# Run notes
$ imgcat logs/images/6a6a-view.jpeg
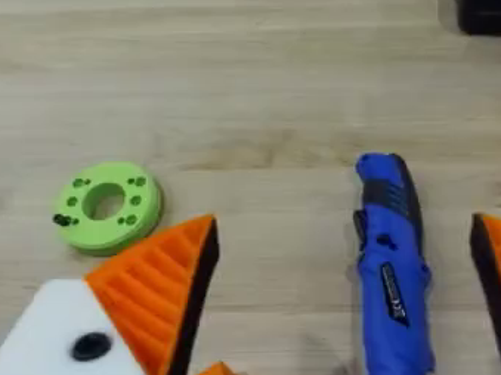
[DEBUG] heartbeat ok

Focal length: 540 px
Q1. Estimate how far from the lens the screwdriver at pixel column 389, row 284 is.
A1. 38.1 centimeters

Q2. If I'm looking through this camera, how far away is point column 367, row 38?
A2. 56.9 centimeters

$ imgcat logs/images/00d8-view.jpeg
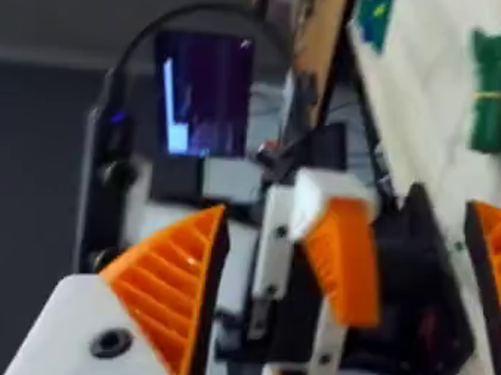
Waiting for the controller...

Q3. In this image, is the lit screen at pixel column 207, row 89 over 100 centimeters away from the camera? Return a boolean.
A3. true

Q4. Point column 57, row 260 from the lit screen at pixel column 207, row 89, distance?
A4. 103.5 centimeters

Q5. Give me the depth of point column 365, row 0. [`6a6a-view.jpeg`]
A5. 59.9 centimeters

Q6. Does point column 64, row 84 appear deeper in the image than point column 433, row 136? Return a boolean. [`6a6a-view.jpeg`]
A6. true

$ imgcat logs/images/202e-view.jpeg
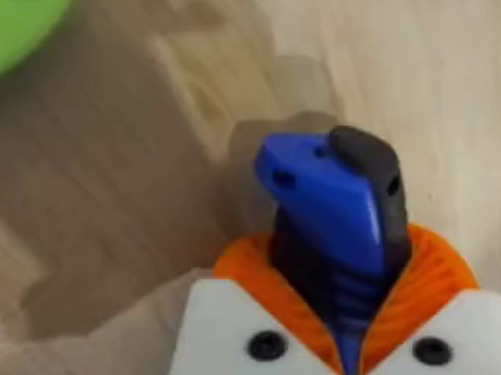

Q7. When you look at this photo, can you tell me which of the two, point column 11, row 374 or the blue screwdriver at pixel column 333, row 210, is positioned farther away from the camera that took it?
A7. point column 11, row 374

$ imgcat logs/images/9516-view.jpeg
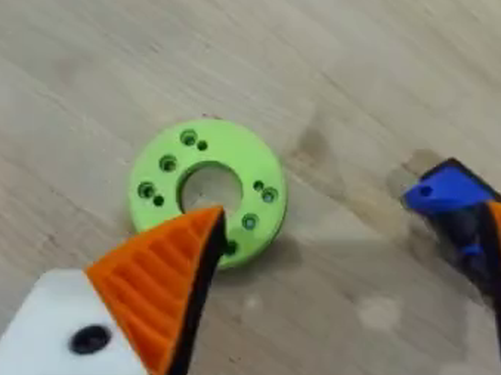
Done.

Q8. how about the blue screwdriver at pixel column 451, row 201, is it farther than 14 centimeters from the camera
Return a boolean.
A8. true

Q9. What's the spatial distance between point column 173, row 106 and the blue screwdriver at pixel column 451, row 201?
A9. 17.9 centimeters

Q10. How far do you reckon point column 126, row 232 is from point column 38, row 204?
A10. 5.1 centimeters

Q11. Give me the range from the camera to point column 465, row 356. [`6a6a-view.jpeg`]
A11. 38.5 centimeters

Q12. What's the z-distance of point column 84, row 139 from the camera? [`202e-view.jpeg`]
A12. 15.6 centimeters

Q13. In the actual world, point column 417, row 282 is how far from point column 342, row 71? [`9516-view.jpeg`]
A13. 14.8 centimeters

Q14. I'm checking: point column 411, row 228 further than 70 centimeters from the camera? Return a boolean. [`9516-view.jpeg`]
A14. false

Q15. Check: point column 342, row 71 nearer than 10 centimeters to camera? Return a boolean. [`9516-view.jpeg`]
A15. false

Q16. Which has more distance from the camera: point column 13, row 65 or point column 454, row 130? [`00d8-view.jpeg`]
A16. point column 13, row 65

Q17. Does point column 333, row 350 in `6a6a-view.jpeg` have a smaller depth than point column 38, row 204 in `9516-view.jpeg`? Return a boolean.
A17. false

